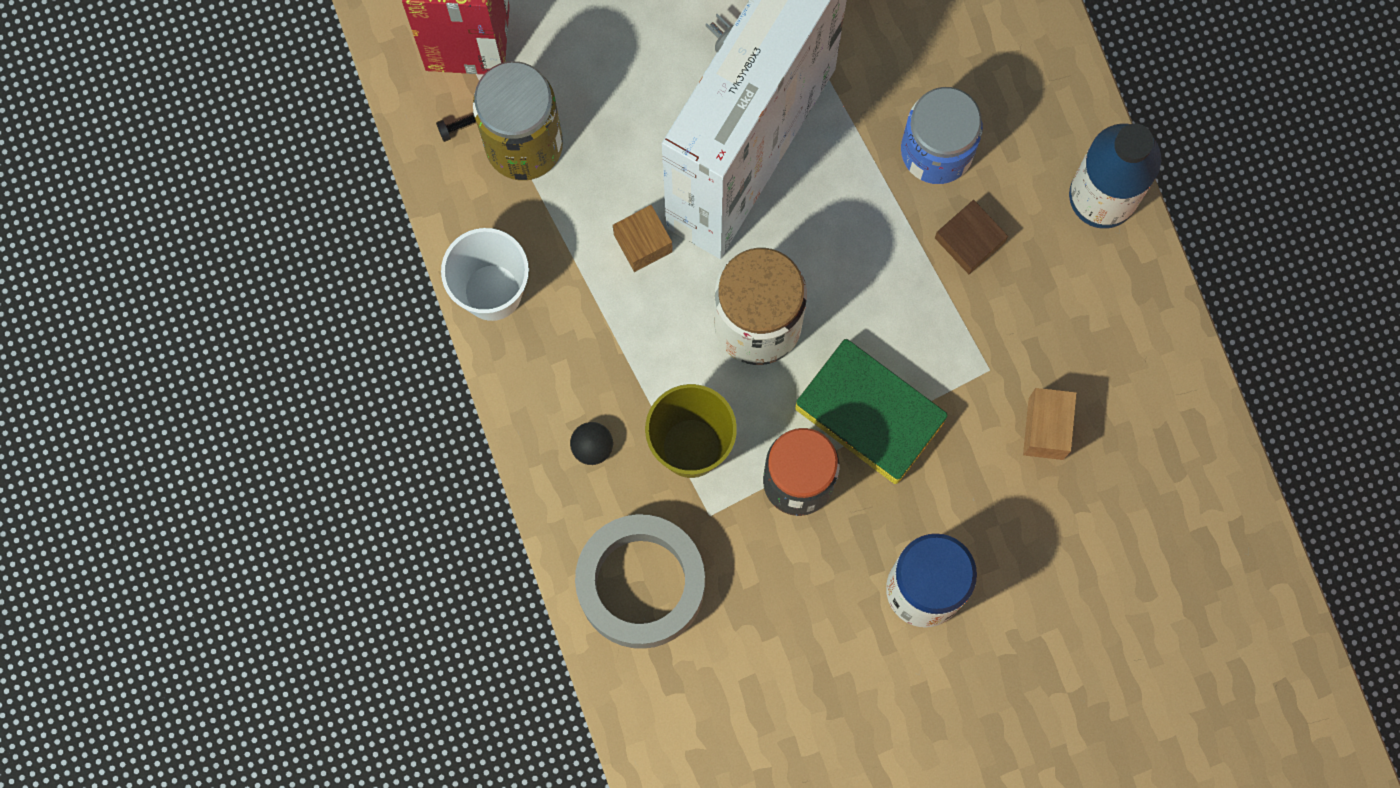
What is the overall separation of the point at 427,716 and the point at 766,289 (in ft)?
3.872

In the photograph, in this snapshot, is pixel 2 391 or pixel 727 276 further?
pixel 2 391

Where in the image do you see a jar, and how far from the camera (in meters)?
[759,306], 2.178 meters

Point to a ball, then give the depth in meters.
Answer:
(591, 443), 2.260 meters

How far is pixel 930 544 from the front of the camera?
2159 mm

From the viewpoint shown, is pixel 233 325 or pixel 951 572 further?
pixel 233 325

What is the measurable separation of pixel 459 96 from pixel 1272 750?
90.5cm

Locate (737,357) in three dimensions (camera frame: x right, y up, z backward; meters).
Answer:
(0.032, 0.032, -2.294)

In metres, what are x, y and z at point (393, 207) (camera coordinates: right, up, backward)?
(-0.382, 0.232, -3.305)

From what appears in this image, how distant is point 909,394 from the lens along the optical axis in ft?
7.454

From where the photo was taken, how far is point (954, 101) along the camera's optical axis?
7.393 ft

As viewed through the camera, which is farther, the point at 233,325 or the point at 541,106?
the point at 233,325

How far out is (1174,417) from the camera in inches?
90.61

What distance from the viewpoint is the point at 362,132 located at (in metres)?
3.323

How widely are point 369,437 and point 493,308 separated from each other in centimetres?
97.3

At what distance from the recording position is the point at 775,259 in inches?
86.02

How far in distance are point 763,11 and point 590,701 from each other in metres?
0.606

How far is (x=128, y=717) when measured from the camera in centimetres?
319.2

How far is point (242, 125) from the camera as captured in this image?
3.325 metres
